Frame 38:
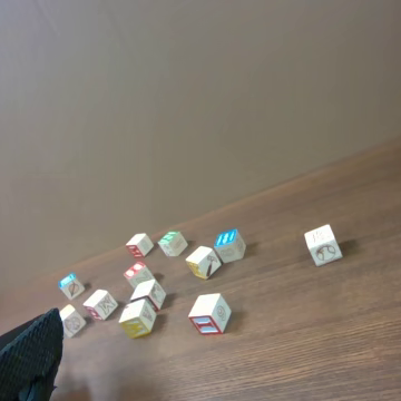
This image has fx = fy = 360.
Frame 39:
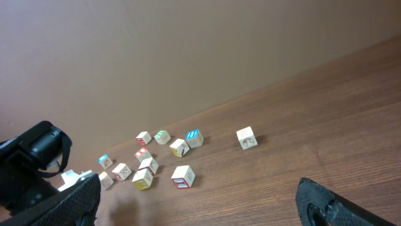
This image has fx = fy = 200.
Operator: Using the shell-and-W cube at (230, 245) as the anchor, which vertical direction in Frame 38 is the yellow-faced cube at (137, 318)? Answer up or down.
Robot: Down
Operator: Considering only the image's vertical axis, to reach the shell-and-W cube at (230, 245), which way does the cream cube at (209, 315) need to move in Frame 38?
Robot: Up
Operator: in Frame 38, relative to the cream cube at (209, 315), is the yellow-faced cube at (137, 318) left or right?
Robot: Left
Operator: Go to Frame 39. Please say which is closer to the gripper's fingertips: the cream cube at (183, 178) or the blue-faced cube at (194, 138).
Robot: The cream cube
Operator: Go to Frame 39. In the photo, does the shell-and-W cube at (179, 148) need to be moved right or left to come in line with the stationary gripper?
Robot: Right
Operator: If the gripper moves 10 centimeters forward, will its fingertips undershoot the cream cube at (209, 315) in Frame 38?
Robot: Yep
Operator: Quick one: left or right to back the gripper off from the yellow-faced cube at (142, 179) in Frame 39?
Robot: Right
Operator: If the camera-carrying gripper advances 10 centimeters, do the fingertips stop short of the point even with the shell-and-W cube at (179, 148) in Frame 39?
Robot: Yep
